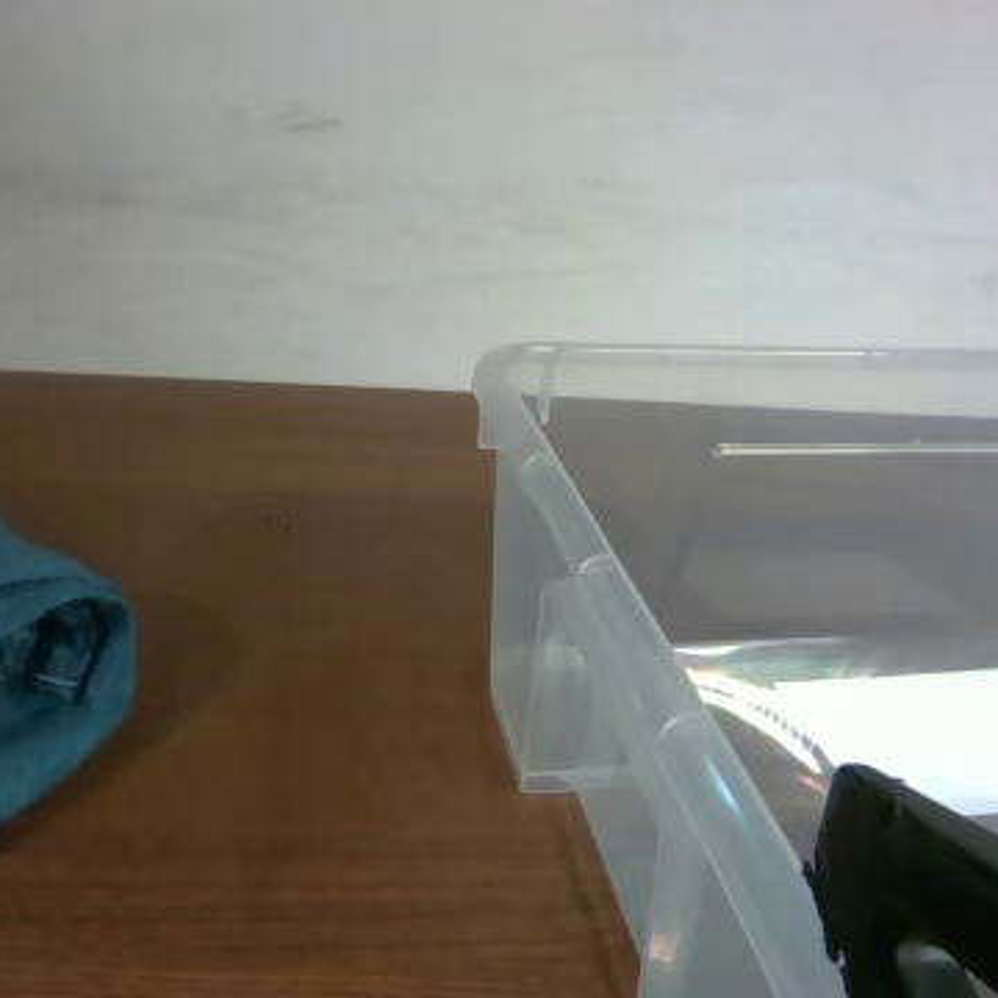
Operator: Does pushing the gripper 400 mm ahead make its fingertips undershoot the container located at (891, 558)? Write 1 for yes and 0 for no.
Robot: 0
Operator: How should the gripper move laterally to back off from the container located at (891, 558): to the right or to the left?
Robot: left
